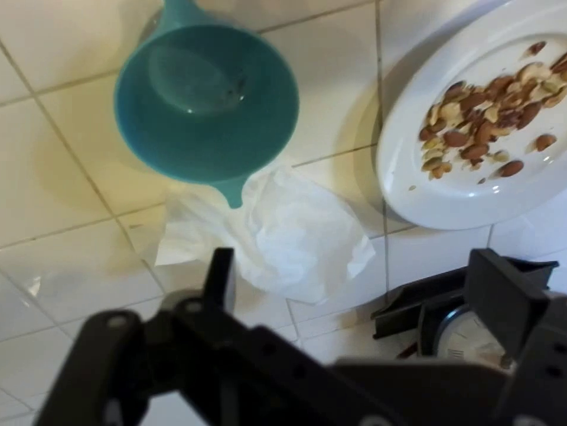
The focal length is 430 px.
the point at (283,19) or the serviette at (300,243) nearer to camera point at (283,19)
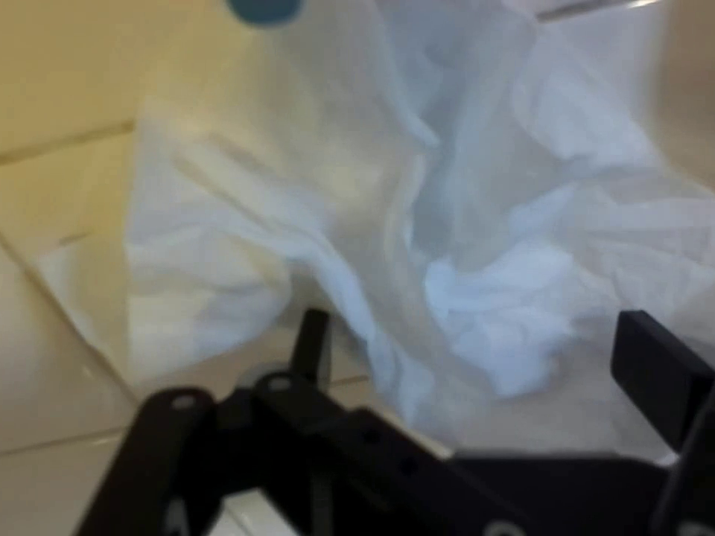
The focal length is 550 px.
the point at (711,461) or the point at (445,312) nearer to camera point at (711,461)
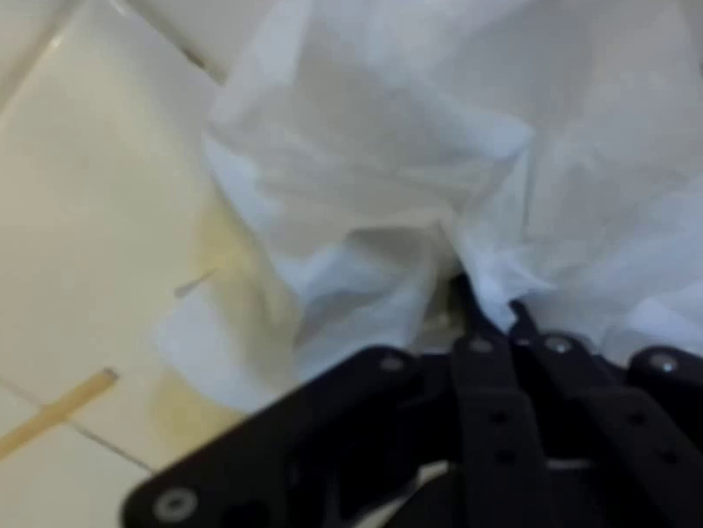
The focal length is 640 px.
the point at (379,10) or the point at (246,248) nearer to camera point at (379,10)
